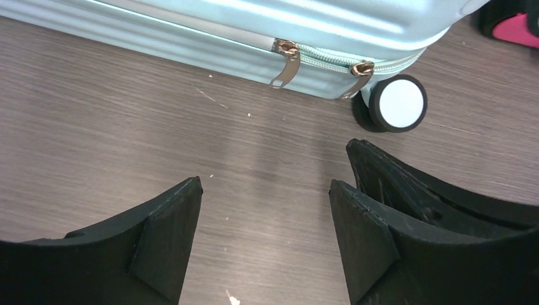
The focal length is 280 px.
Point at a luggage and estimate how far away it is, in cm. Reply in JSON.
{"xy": [320, 47], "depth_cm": 16.4}
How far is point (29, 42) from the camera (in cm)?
25.8
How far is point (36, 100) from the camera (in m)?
0.256
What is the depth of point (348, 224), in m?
0.117
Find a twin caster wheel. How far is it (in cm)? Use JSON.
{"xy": [391, 112], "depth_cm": 25.5}
